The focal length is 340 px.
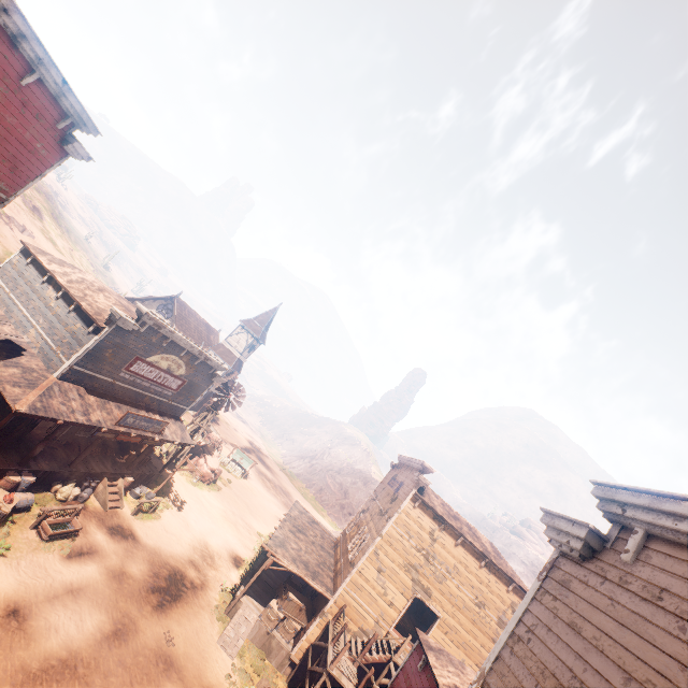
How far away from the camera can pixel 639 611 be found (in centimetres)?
434

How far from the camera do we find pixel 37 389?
13711 millimetres

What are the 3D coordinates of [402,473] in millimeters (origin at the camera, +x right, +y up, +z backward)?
(4223, -9338, -24797)

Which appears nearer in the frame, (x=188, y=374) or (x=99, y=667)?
(x=99, y=667)

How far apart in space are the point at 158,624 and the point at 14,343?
13.6 meters

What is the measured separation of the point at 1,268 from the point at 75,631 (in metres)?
17.4

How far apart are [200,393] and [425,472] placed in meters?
16.2

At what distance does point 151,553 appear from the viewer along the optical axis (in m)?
17.5

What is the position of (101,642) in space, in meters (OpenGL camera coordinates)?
(-8.40, -10.34, -11.92)

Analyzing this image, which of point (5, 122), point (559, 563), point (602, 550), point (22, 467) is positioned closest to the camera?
point (602, 550)

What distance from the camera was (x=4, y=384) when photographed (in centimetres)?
1288

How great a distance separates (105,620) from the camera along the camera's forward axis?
41.7 feet

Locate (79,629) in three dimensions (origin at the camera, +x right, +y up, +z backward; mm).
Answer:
(-9021, -9716, -11711)

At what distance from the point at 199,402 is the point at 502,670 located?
47.1 meters

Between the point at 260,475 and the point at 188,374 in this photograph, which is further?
the point at 260,475

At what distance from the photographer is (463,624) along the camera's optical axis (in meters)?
18.0

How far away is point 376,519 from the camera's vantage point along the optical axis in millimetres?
21797

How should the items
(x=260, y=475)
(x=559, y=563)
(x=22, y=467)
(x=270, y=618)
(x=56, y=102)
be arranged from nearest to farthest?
(x=559, y=563), (x=56, y=102), (x=22, y=467), (x=270, y=618), (x=260, y=475)

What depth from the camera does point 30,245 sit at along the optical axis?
18.2 meters

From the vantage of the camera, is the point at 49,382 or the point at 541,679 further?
the point at 49,382

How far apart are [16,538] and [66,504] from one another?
3.32 m

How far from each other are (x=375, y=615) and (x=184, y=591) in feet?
32.2

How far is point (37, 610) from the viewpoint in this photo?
442 inches
